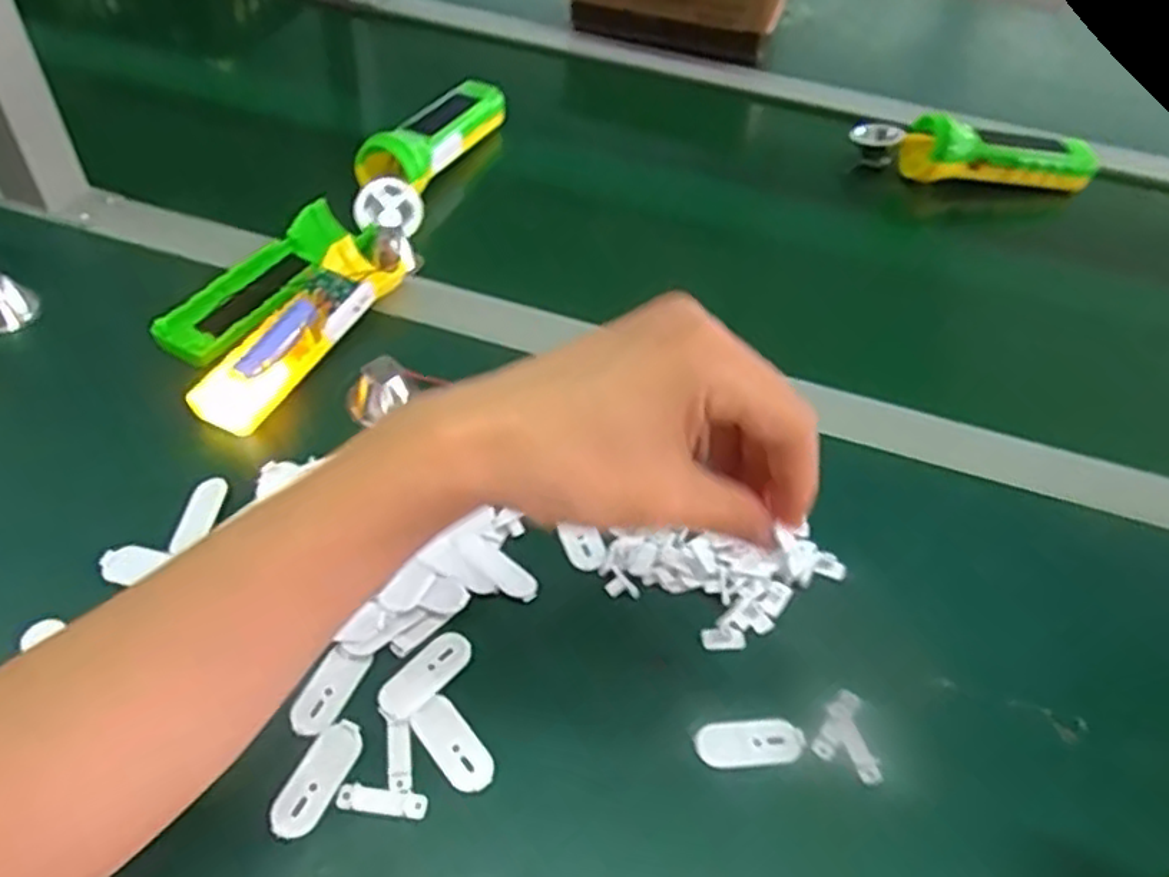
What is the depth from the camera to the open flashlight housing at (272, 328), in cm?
52.6
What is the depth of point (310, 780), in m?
0.349
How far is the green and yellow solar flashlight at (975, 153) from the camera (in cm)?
73.7
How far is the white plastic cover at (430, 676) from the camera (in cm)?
38.1
